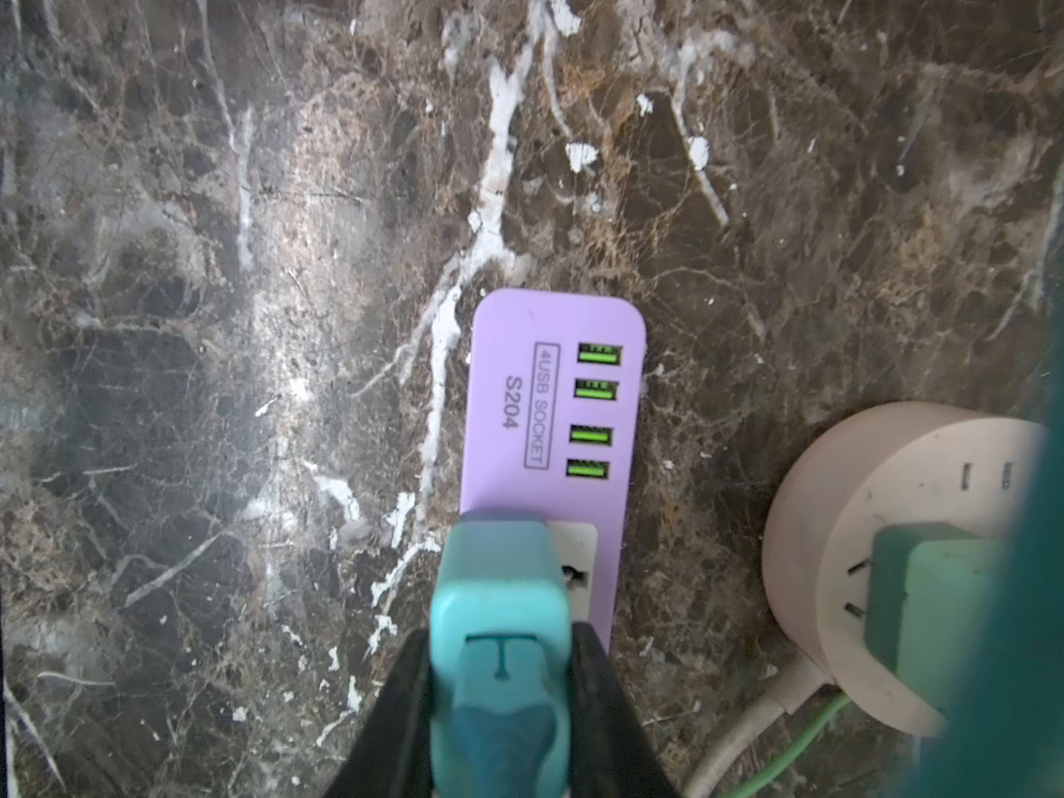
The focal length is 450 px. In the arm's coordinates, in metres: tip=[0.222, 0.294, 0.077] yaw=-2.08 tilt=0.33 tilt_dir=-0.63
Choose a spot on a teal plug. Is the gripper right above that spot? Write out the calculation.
Teal plug: pixel (499, 605)
Where the gripper would land: (496, 649)
Gap right in the image ≈ 0.001 m
Gap up in the image ≈ 0.015 m
Image right, in the arm's axes = (cos(yaw), sin(yaw)) = (cos(-2.08), sin(-2.08)) = (-0.487, -0.873)
Image up, in the arm's axes = (-sin(yaw), cos(yaw)) = (0.873, -0.487)
Move = gap right · image right + gap up · image up = 0.001 · (-0.487, -0.873) + 0.015 · (0.873, -0.487) = (0.013, -0.008) m
Goal = tip + move = (0.222, 0.294) + (0.013, -0.008) = (0.235, 0.286) m
Distance to move = √(0.013² + (-0.008)²) = 0.015 m
Lined up (within 0.02 m)? 0.015 < 0.02, so yes
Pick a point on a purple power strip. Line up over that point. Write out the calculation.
Purple power strip: pixel (534, 328)
Where the gripper would land: (496, 649)
Gap right in the image ≈ 0.012 m
Gap up in the image ≈ 0.063 m
Image right, in the arm's axes = (cos(yaw), sin(yaw)) = (cos(-2.08), sin(-2.08)) = (-0.487, -0.873)
Image up, in the arm's axes = (-sin(yaw), cos(yaw)) = (0.873, -0.487)
Move = gap right · image right + gap up · image up = 0.012 · (-0.487, -0.873) + 0.063 · (0.873, -0.487) = (0.049, -0.041) m
Goal = tip + move = (0.222, 0.294) + (0.049, -0.041) = (0.271, 0.253) m
Distance to move = √(0.049² + (-0.041)²) = 0.064 m
Lined up before the move (within 0.02 m)? 0.064 ≥ 0.02, so no
